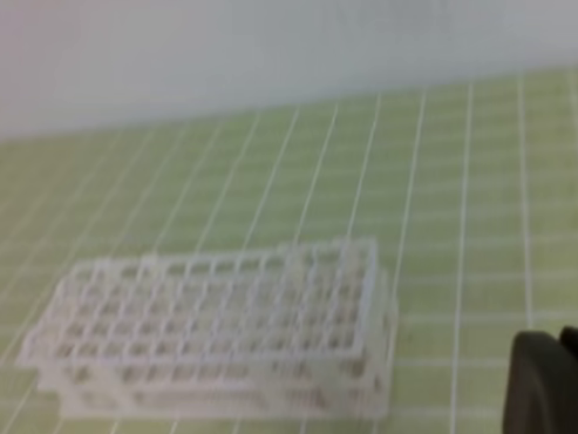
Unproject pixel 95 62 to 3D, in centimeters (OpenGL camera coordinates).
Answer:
(-23.1, 18.4, -86.1)

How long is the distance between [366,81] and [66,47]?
0.361 metres

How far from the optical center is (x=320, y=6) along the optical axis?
733mm

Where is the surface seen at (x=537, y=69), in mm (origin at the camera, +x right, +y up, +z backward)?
(241, 143, -702)

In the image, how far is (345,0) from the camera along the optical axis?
0.722m

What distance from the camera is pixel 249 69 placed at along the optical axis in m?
0.812

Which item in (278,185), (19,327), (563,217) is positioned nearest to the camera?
(563,217)

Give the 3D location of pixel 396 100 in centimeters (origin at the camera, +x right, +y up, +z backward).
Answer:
(11.1, 12.0, -73.7)

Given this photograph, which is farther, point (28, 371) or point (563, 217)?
point (28, 371)

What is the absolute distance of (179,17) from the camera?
2.597 feet

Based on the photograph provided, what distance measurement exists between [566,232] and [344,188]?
19.9 centimetres

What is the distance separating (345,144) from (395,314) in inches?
9.70

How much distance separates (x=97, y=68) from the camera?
86.6 centimetres

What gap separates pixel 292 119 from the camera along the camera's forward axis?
77.3cm

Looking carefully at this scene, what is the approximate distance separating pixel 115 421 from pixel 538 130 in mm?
424

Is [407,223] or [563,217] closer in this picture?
[563,217]

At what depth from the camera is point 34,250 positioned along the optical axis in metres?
0.718

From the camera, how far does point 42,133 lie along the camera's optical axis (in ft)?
3.052

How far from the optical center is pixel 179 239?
65.8cm

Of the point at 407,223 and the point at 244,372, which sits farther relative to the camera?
the point at 407,223

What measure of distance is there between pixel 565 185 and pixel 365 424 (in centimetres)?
25.6

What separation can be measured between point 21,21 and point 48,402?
1.627 ft

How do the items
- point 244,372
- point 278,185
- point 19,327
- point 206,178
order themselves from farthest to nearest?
point 206,178
point 278,185
point 19,327
point 244,372
